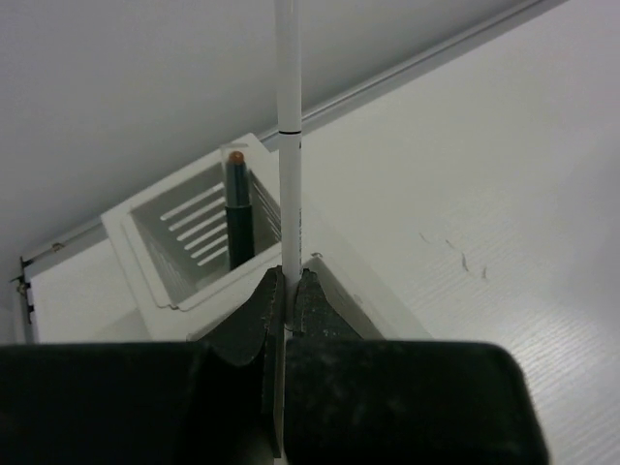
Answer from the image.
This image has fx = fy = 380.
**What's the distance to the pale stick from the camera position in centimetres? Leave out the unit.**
10.9

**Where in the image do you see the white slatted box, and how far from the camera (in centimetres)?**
(x=146, y=243), 21.4 centimeters

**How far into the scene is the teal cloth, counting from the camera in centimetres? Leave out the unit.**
Not in view

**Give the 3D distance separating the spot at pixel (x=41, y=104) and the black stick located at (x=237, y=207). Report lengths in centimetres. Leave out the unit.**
24.9

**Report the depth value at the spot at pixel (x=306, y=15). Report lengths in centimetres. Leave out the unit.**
40.0

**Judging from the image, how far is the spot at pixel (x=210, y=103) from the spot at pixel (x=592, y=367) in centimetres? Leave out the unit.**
41.6

